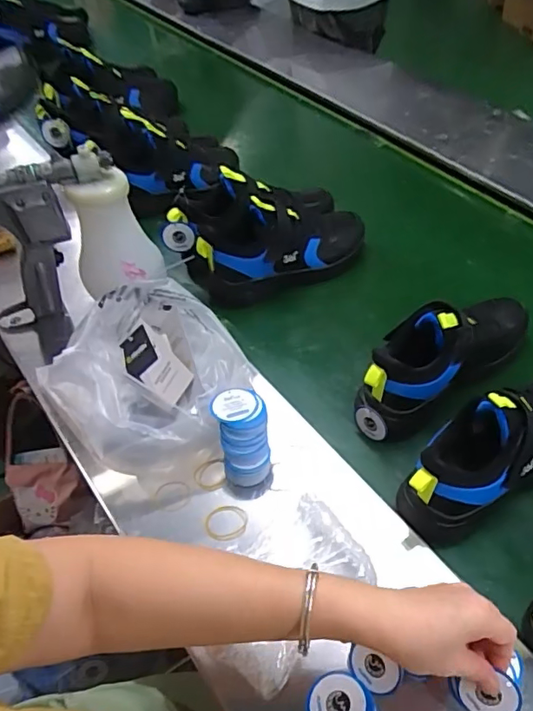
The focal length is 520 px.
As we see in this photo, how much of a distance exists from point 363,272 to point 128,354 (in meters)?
0.405

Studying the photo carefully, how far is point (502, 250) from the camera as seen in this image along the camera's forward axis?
2.810 ft

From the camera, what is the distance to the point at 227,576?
35.2 cm

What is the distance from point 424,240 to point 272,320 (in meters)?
0.314

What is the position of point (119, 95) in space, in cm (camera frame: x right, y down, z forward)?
(-26.7, -48.3, 115.1)

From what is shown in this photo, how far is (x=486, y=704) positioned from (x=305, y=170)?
1.003m

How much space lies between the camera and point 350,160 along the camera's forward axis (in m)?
1.117

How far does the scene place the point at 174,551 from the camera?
36.3 centimetres

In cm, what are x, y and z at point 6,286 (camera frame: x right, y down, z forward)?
(-39.3, -9.2, 90.4)

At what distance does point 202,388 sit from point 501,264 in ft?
1.796

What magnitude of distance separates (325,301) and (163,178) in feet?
1.271

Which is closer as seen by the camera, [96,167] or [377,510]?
[377,510]

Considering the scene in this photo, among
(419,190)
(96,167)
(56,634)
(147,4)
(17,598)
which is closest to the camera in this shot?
(17,598)

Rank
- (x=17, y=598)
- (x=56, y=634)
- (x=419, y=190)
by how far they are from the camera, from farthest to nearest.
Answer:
(x=419, y=190)
(x=56, y=634)
(x=17, y=598)

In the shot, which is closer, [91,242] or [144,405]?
[144,405]

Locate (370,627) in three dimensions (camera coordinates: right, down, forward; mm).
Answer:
(72, 190, 328)

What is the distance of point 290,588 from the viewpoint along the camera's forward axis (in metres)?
0.348

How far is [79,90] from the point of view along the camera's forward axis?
110.5cm

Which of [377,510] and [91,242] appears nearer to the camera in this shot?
[377,510]

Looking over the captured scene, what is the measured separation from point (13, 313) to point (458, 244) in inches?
26.92

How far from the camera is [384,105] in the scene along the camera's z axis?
1.170m

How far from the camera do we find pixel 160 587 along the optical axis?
13.69 inches

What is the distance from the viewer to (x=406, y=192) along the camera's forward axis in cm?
101.3
